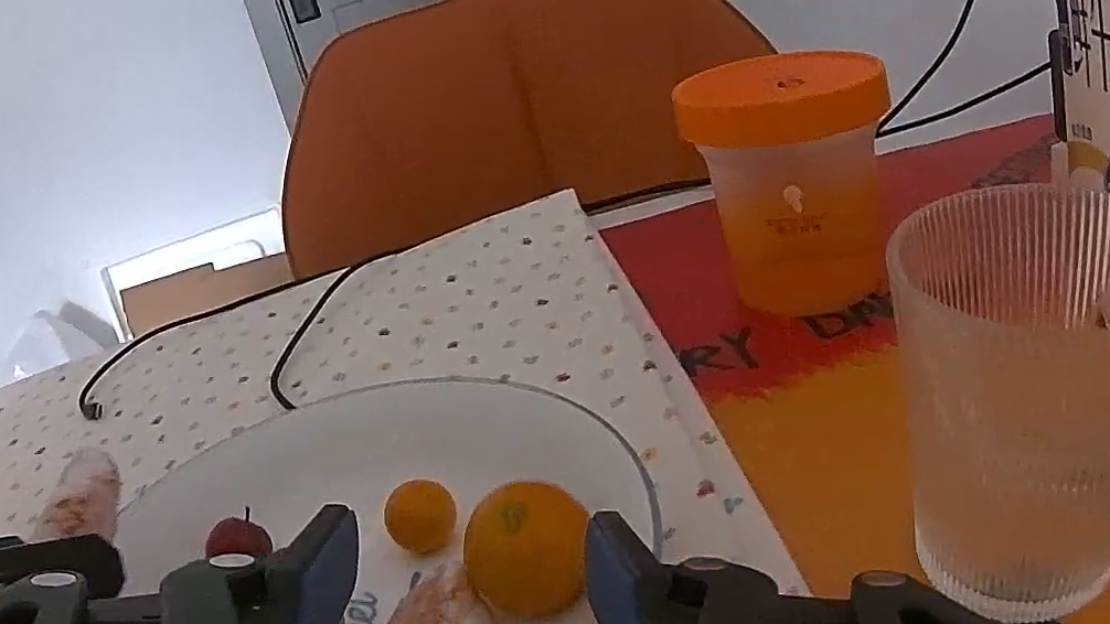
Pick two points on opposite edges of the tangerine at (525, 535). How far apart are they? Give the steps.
Real size ~ 4.0 cm
Opposite edges: (519, 619), (529, 482)
Size in the image = sqrt((529 - 519)**2 + (619 - 482)**2) = 137 px
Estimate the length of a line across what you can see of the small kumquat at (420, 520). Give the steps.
Real size ~ 2.7 cm
Opposite edges: (420, 479), (420, 558)
Size in the image = 558 - 479 = 79 px
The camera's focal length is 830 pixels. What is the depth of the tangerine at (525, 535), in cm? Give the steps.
Depth = focal length * real size / size in the image = 830 * 4.0 / 137 = 24.2 cm
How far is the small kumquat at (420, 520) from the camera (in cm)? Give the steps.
Depth = focal length * real size / size in the image = 830 * 2.7 / 79 = 28.4 cm
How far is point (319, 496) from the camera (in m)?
0.305
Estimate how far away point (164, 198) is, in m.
1.713
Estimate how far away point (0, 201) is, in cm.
166.5
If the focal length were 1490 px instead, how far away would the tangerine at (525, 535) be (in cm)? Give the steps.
Depth = focal length * real size / size in the image = 1490 * 4.0 / 137 = 43.5 cm
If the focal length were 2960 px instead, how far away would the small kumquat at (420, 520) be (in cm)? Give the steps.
Depth = focal length * real size / size in the image = 2960 * 2.7 / 79 = 101.2 cm
